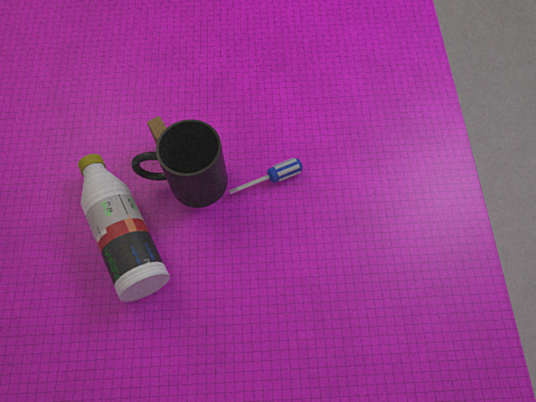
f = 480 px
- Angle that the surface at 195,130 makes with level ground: 90°
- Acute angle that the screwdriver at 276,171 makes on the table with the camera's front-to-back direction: 67°
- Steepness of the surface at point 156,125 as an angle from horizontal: 1°
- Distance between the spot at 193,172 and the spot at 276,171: 5 inches
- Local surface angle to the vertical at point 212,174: 0°
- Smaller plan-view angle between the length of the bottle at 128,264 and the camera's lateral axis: 62°
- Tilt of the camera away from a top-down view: 24°
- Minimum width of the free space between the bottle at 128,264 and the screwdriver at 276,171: 4 inches
